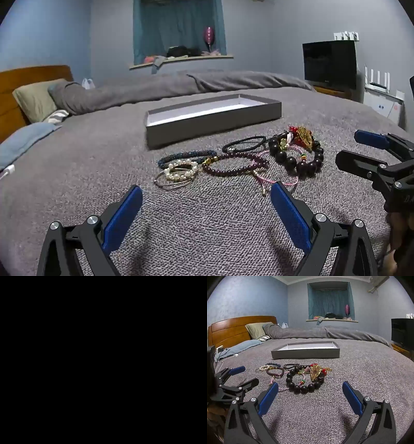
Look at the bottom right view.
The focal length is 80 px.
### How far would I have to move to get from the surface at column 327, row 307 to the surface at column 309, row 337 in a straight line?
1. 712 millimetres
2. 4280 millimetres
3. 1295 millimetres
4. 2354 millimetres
4

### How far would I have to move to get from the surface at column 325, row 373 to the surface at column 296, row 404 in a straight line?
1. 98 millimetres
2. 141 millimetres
1

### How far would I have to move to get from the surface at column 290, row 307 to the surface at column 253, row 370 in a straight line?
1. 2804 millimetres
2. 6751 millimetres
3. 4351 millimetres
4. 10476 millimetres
1

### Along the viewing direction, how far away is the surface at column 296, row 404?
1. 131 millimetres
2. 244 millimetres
1

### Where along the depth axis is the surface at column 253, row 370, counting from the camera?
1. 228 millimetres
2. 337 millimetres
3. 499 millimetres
1

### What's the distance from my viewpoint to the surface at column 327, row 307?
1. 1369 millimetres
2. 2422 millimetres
2

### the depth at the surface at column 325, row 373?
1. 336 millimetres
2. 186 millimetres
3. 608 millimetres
2

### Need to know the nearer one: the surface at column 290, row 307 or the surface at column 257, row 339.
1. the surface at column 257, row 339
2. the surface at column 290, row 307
1

